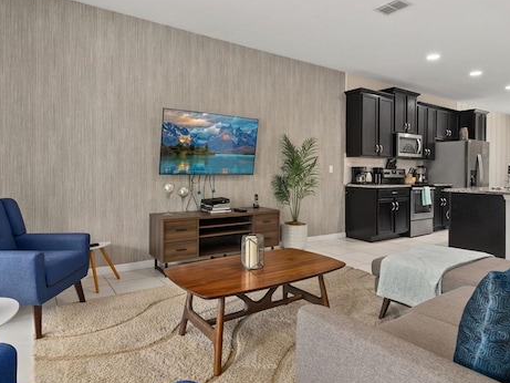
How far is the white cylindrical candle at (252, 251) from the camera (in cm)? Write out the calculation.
Endpoints: (250, 234), (252, 269)
Physical size ≈ 22.7 cm
Apparent size = √((252 - 250)² + (269 - 234)²) = 35 px
Focal length ≈ 350 px
Distance from the camera = focal length · physical size / apparent size = 350 · 22.7 / 35 = 227.0 cm
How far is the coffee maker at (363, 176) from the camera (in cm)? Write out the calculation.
Endpoints: (351, 175), (372, 175)
Physical size ≈ 35.4 cm
Apparent size = 372 - 351 = 21 px
Distance from the camera = focal length · physical size / apparent size = 350 · 35.4 / 21 = 590.0 cm
